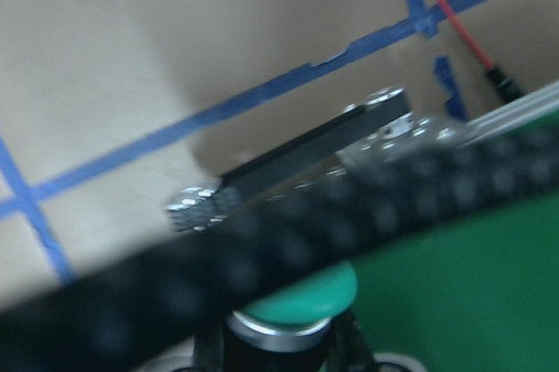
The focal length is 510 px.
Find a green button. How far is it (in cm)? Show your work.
Position in the image: (323, 294)
Endpoints: (266, 322), (356, 280)
Apparent size = sqrt((356 - 266)^2 + (322 - 280)^2) = 99 px
Actual size ≈ 2.6 cm
Distance from the camera = focal length * actual size / apparent size = 510 * 2.6 / 99 = 13.4 cm
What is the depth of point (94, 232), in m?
0.273
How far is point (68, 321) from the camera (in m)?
0.097
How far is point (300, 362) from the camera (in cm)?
13.0
